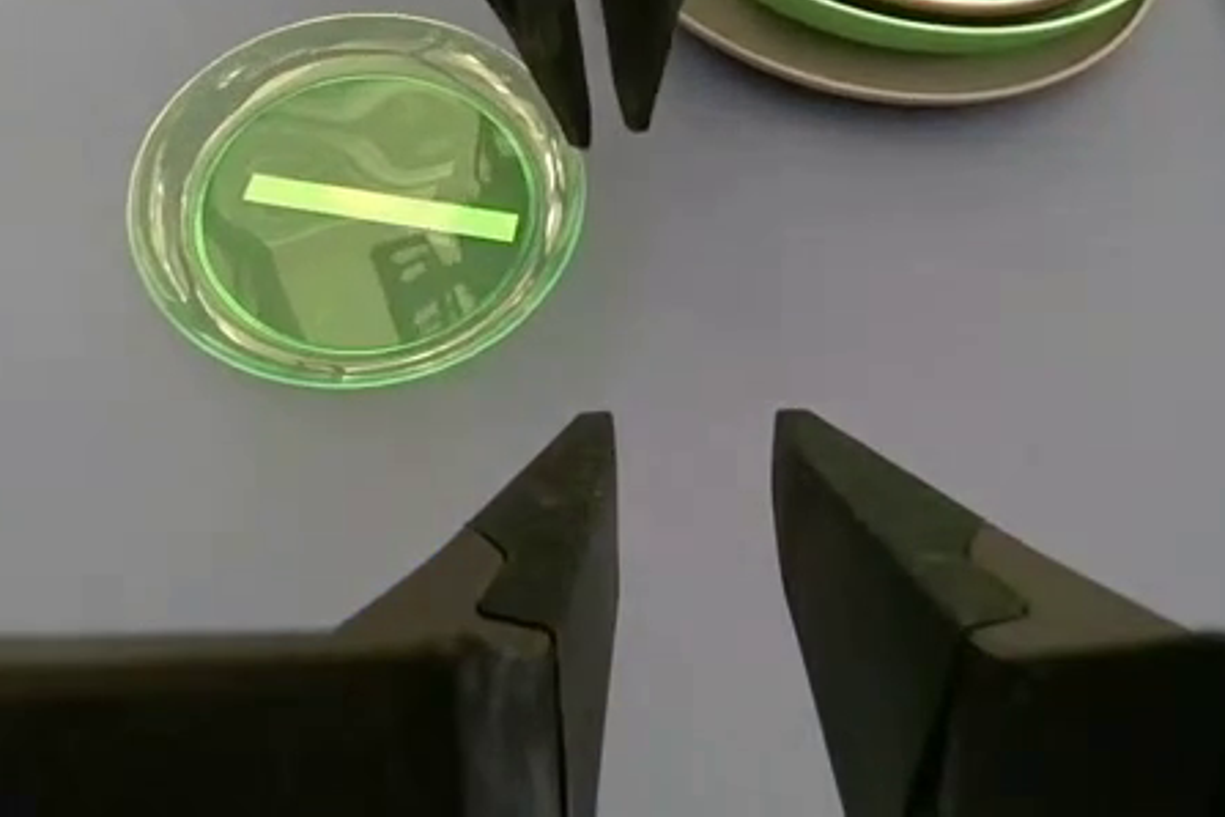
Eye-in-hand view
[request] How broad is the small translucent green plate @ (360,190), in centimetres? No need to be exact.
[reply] 16 cm
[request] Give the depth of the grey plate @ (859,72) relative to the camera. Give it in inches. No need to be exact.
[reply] 14 in
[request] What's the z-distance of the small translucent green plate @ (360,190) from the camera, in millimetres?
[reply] 324 mm
